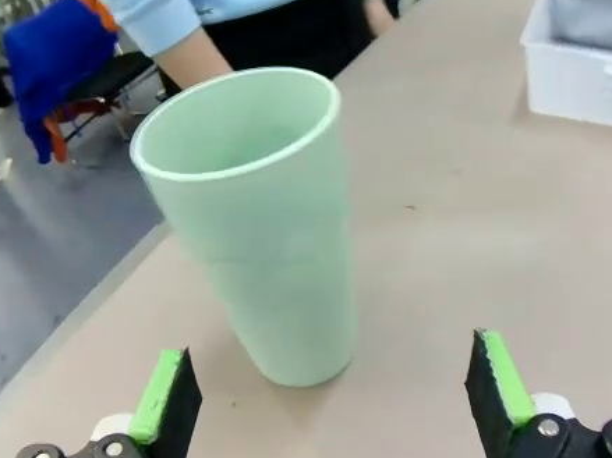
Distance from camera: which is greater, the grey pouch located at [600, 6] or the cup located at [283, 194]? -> the grey pouch
